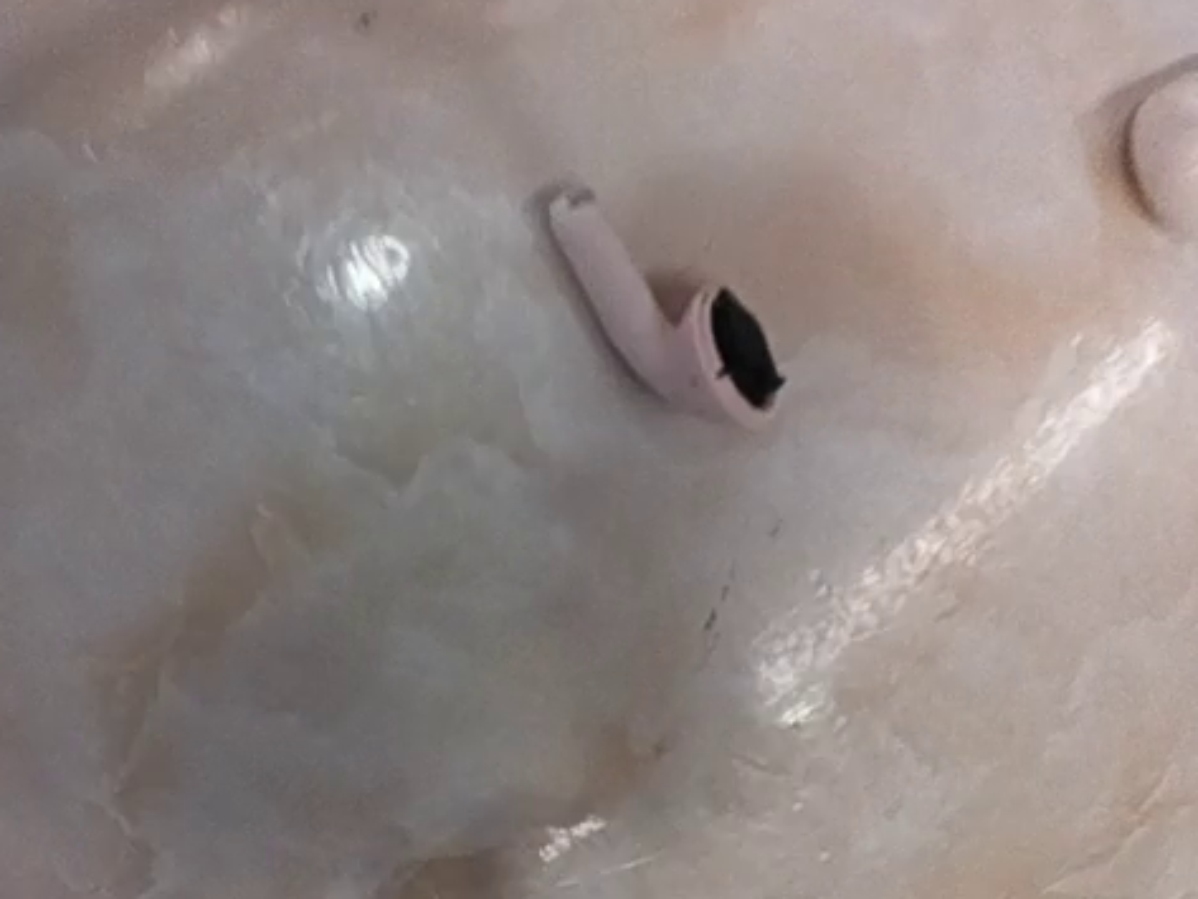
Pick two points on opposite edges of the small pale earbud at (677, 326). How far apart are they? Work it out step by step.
True span ≈ 3.3 cm
Opposite edges: (552, 201), (769, 418)
Apparent span = √((769 - 552)² + (418 - 201)²) = 307 px
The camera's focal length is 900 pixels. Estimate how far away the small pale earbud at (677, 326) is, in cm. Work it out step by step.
Distance = focal length × true span / apparent span = 900 × 3.3 / 307 = 9.7 cm
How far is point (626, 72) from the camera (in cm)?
9.1
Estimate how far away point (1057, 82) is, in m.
0.087
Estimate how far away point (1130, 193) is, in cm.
9.0
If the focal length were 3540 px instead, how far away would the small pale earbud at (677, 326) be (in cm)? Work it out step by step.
Distance = focal length × true span / apparent span = 3540 × 3.3 / 307 = 38.1 cm
